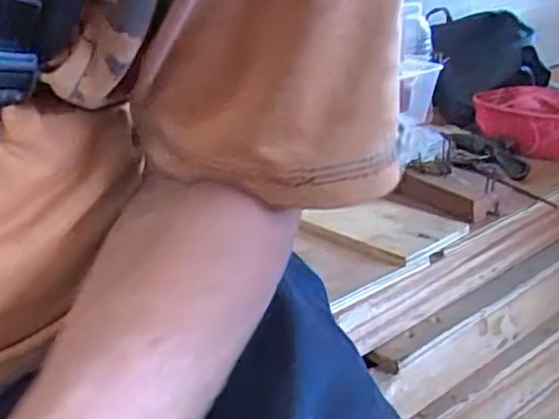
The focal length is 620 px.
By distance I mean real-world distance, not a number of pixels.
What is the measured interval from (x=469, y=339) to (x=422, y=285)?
0.080 meters

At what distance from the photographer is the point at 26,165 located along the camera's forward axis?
24.6 centimetres

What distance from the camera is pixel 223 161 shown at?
0.250m

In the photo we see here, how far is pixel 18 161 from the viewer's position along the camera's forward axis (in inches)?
9.60

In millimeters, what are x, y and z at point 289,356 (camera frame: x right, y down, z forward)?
(4, 62, 263)

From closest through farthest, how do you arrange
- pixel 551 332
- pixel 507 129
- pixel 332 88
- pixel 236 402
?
pixel 332 88 < pixel 236 402 < pixel 551 332 < pixel 507 129

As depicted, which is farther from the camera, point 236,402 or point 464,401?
point 464,401

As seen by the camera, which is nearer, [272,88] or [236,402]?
[272,88]

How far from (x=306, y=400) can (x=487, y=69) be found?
82.3 cm

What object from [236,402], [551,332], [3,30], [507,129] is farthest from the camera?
[507,129]

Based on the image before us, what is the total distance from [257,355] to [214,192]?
0.073 m

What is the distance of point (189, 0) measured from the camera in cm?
21.2

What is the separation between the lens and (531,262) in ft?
2.181

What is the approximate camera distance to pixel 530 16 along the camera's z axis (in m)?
1.245

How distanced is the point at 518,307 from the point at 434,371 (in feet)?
0.505

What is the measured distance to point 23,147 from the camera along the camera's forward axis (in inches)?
9.66

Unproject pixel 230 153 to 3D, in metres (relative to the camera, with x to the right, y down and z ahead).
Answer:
(-0.019, -0.022, 0.246)

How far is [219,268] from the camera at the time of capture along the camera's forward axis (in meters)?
0.244

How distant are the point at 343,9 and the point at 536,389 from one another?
1.902 feet

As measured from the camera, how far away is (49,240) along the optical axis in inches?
10.38

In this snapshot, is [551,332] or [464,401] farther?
[551,332]

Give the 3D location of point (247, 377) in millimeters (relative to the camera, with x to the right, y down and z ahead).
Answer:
(-14, 72, 266)

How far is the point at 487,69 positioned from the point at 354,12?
80.3 centimetres
